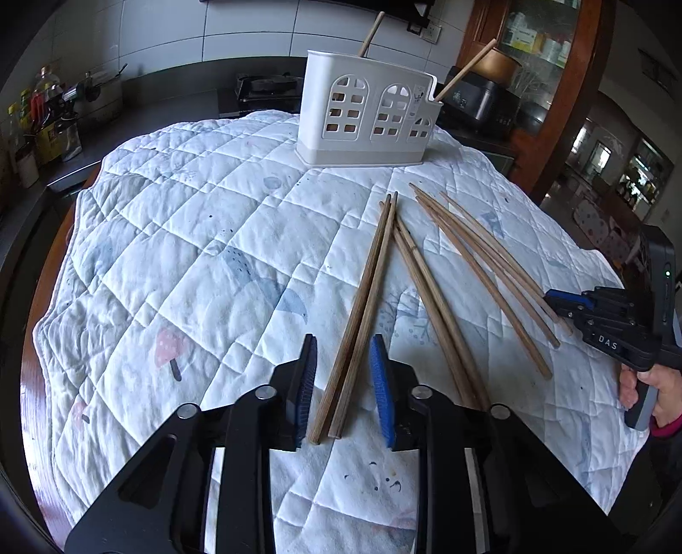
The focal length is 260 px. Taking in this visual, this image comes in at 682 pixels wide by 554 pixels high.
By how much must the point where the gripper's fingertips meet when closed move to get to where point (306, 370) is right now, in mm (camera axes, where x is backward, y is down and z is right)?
(38, 0, -14)

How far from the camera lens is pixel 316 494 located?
0.10 metres

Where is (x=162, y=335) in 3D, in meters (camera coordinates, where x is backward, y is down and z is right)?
(-0.137, 0.039, -0.117)

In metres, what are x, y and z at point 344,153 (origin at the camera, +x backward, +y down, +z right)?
(-0.300, -0.151, 0.001)

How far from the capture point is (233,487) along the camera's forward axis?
0.130ft

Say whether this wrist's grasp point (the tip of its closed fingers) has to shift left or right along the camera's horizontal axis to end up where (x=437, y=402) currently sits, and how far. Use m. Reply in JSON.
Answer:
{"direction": "right", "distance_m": 0.029}

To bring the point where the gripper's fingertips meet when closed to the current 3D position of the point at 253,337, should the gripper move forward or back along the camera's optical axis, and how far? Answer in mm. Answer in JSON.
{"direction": "forward", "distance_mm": 21}

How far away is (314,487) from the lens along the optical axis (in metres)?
0.10

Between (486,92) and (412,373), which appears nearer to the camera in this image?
(412,373)

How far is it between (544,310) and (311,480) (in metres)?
0.26

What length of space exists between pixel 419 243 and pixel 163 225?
24.0cm

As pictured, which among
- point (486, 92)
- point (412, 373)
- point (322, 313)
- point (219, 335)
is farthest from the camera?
point (486, 92)

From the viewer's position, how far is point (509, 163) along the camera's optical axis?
0.88 meters

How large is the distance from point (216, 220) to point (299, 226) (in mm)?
77

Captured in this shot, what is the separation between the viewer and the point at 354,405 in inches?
5.33

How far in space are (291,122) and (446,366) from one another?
17.03 inches

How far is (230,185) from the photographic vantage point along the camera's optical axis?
0.817ft

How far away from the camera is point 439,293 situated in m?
0.19

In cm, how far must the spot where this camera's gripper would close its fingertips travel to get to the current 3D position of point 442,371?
7.5

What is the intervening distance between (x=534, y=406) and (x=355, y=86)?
34.5 centimetres

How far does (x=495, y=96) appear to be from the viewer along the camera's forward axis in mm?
675

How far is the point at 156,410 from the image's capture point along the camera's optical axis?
0.350 ft

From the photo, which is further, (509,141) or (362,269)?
(509,141)

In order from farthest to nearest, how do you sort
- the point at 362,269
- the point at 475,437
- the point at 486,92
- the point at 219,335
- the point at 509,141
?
the point at 509,141 → the point at 486,92 → the point at 362,269 → the point at 219,335 → the point at 475,437

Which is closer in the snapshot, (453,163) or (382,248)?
(382,248)

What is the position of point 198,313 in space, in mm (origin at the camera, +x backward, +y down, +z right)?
(-154, 25, -96)

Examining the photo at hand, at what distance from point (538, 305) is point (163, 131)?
0.61m
